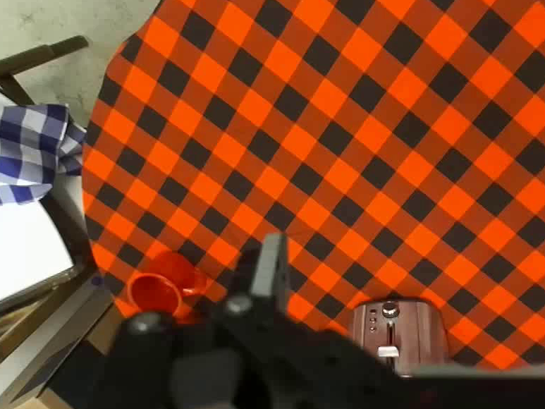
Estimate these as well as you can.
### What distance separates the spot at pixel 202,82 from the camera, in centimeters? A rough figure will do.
around 76 cm

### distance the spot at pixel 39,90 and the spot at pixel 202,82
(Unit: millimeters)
around 1170 mm

